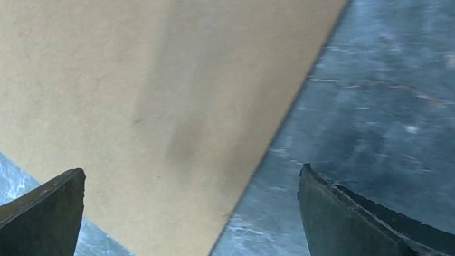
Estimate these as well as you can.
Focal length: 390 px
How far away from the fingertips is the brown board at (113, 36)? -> 7.8 cm
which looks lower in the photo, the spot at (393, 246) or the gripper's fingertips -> the spot at (393, 246)
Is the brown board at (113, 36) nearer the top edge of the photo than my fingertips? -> yes
